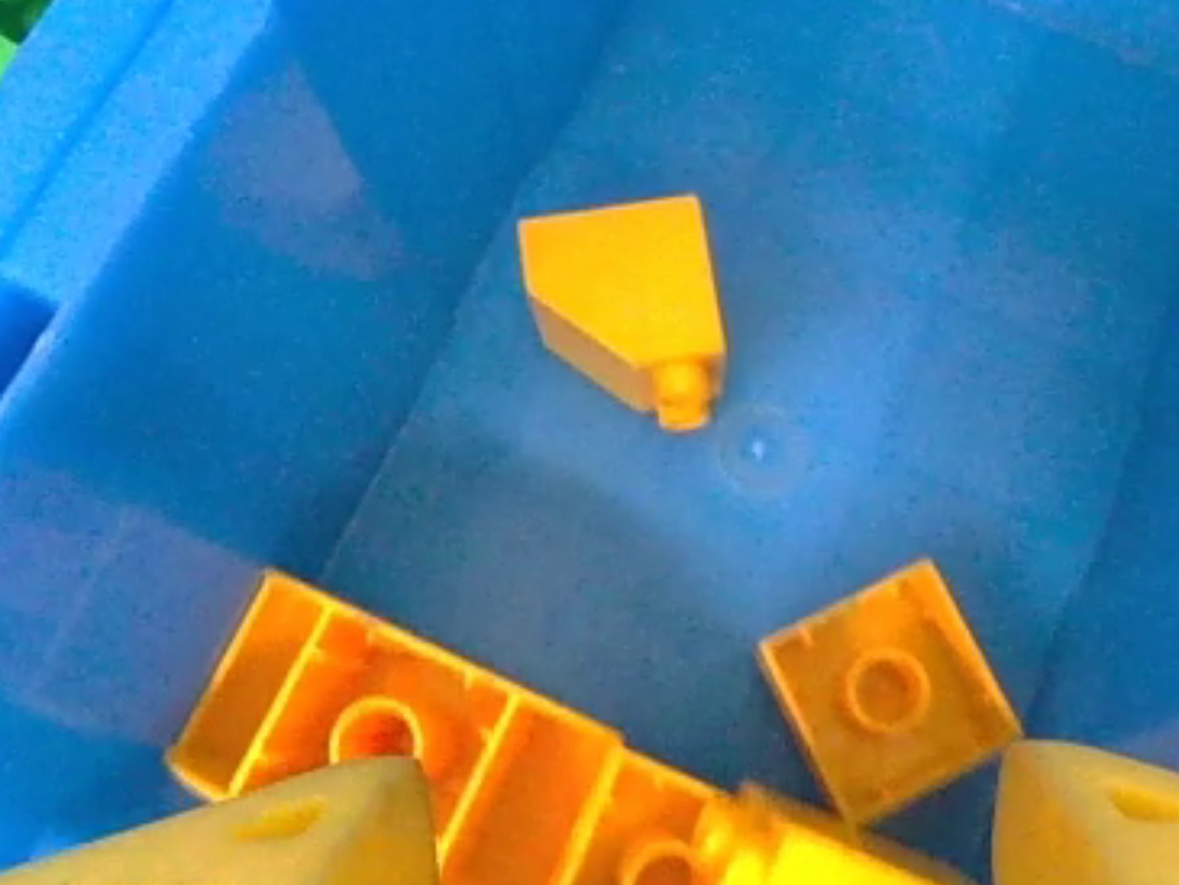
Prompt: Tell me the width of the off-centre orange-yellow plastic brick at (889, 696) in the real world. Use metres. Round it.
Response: Close to 0.03 metres.

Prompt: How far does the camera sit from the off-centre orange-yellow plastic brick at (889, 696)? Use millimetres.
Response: The off-centre orange-yellow plastic brick at (889, 696) sits about 204 millimetres away.

